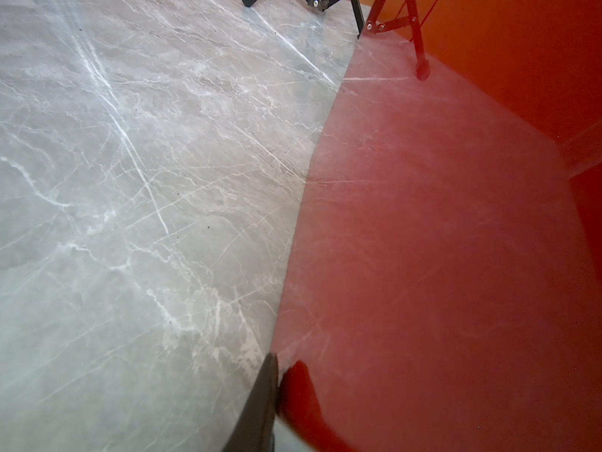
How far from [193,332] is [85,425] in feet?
0.186

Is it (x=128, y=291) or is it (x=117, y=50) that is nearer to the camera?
(x=128, y=291)

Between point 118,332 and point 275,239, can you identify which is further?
point 275,239

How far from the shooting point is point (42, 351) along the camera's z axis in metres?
0.129

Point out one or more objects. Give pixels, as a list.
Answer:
- glossy red wall [457, 254]

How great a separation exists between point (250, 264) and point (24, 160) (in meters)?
0.171

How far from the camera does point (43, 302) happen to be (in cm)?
13.9

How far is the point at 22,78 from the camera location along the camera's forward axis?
207mm

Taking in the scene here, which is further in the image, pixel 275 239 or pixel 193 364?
pixel 275 239

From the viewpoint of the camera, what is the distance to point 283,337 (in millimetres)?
152

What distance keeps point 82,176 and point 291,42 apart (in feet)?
0.846

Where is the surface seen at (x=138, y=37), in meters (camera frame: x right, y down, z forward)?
(-0.166, -0.181, 0.257)

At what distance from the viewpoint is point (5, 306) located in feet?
0.443

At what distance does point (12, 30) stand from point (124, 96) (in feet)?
0.420

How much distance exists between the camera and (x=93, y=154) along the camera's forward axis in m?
0.186

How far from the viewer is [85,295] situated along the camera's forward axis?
14.4cm

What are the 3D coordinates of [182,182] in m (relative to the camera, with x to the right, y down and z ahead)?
(-0.088, -0.030, 0.188)

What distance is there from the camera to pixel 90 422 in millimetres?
121
